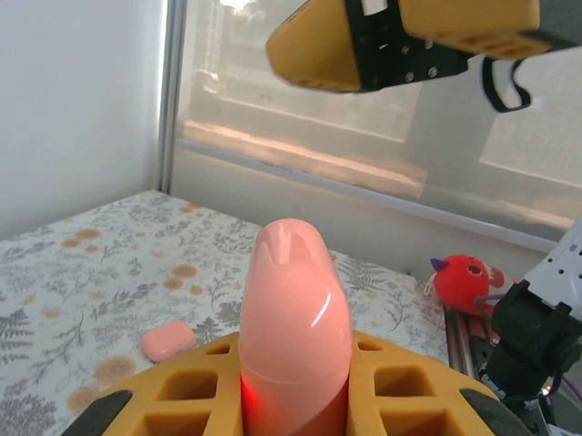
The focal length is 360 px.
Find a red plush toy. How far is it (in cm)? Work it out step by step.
Location: (464, 281)
Edge pixels: (453, 308), (478, 259)
Size in the image = sqrt((478 - 453)^2 + (308 - 259)^2) = 55 px
Real size ≈ 9.6 cm
Depth = focal length * real size / size in the image = 360 * 9.6 / 55 = 62.8 cm
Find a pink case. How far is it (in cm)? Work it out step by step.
Location: (162, 342)
Edge pixels: (144, 350), (191, 330)
Size in the image = sqrt((191 - 144)^2 + (350 - 330)^2) = 51 px
Real size ≈ 5.7 cm
Depth = focal length * real size / size in the image = 360 * 5.7 / 51 = 40.2 cm
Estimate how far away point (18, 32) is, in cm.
53.5
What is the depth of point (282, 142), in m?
0.845
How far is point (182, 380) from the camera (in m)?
0.071
